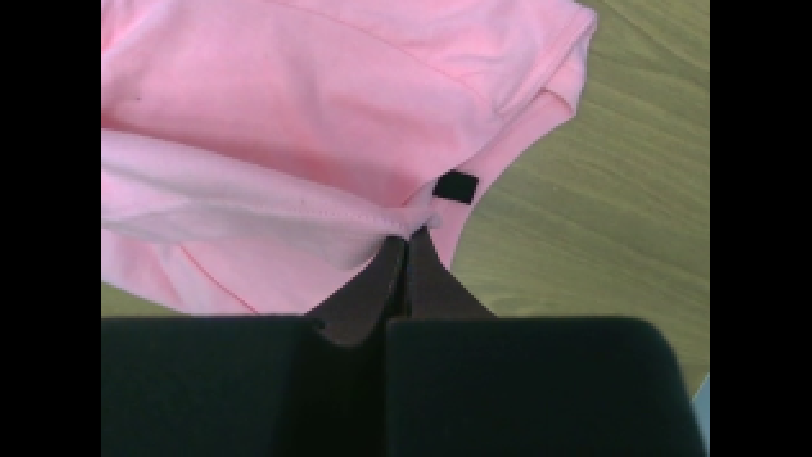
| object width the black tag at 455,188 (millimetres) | 21 |
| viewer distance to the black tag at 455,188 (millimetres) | 251 |
